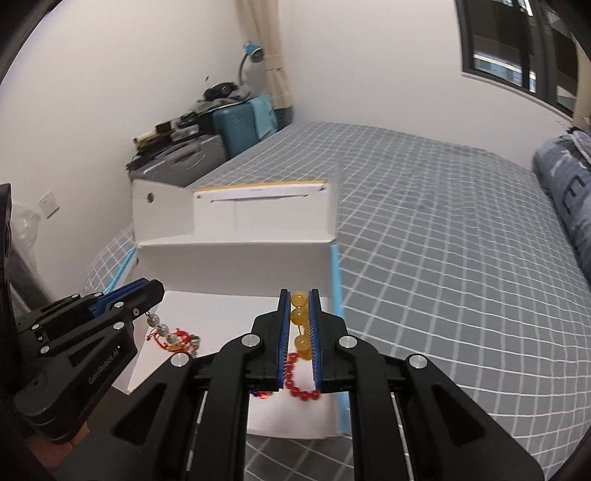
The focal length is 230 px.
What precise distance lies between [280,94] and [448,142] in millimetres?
930

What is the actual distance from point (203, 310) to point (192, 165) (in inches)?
29.48

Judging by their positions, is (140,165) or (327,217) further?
(140,165)

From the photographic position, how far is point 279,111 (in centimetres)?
120.4

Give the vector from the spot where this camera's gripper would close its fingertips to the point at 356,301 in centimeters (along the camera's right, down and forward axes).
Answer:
(8.8, 6.3, 23.0)

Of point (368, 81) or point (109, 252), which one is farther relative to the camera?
point (368, 81)

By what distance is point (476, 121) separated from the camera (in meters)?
0.734

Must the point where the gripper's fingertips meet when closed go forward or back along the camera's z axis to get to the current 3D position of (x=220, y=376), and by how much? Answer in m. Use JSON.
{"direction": "back", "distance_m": 0.074}

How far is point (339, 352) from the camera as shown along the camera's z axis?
0.231 ft

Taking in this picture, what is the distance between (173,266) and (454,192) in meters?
0.829

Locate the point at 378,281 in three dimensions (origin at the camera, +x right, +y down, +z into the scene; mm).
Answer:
(137, 72, 389)

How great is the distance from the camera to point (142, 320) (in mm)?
312

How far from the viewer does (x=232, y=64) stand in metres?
1.031

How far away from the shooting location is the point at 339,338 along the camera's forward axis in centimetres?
7.5

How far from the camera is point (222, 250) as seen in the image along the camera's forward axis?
0.315 metres

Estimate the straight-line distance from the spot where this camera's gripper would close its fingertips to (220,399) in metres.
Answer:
0.086

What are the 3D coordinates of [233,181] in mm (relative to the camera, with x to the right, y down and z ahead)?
(-254, -221, 797)

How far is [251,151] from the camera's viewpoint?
1010 millimetres

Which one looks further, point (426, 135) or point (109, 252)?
point (426, 135)

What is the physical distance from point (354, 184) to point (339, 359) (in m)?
0.695

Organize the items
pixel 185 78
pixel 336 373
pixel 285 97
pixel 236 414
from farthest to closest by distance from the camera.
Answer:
pixel 285 97, pixel 185 78, pixel 336 373, pixel 236 414

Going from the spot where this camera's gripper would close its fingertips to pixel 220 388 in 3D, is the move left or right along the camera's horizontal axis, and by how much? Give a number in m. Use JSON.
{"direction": "left", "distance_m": 0.024}

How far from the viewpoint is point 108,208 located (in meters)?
0.771

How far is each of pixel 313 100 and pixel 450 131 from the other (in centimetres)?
77.2

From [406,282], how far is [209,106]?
3.708 feet

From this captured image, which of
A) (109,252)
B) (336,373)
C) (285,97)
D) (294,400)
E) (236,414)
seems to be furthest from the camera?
(285,97)

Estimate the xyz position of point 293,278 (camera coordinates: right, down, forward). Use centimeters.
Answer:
(-1.3, 5.7, 34.2)
